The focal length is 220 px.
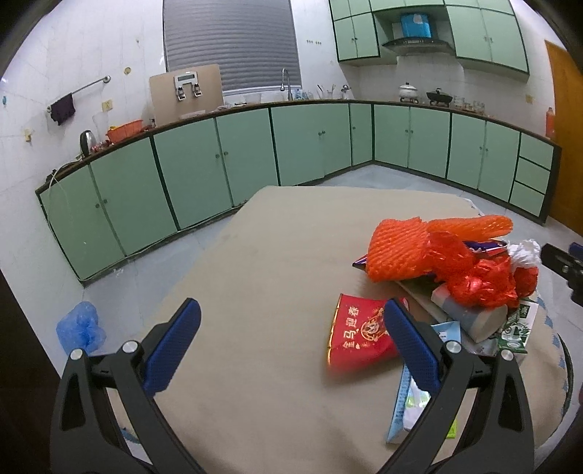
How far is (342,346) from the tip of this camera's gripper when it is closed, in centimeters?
9.3

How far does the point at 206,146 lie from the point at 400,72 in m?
2.577

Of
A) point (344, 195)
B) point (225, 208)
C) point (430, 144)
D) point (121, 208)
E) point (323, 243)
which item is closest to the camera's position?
point (323, 243)

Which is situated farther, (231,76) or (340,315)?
(231,76)

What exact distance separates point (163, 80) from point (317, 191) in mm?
1521

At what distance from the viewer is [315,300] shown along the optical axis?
0.265 meters

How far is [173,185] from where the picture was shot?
129.6 cm

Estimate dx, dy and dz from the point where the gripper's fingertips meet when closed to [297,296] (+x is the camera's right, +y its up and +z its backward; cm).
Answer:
(0.4, -3.7, -14.4)

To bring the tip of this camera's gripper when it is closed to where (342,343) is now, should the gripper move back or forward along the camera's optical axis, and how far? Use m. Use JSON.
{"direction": "forward", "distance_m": 0.057}

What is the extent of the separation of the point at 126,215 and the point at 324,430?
1525 millimetres

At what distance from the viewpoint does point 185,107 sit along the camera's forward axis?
50.77 inches

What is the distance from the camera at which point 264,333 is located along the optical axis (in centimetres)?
23.4

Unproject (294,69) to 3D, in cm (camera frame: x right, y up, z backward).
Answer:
(0.1, 187.8, -196.6)

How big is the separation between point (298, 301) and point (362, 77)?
11.194 ft

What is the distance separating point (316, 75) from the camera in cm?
215.5

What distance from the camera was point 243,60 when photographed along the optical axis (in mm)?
1608

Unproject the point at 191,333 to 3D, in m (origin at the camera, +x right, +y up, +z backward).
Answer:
(-0.050, -0.045, -0.094)

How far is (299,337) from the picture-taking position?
22.4 cm

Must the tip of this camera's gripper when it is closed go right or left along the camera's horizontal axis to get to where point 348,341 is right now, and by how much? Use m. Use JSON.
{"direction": "right", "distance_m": 0.050}

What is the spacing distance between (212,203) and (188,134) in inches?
20.65

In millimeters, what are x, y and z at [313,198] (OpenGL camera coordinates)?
(43, 96, -513)

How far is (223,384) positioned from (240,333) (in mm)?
65

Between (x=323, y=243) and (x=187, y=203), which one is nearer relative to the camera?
(x=323, y=243)

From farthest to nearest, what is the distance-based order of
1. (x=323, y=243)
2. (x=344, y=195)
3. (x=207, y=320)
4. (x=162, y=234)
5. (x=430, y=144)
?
(x=430, y=144)
(x=162, y=234)
(x=344, y=195)
(x=323, y=243)
(x=207, y=320)

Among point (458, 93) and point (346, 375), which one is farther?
point (458, 93)

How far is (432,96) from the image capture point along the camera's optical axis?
1678mm

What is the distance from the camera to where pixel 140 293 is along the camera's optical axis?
103.8 cm
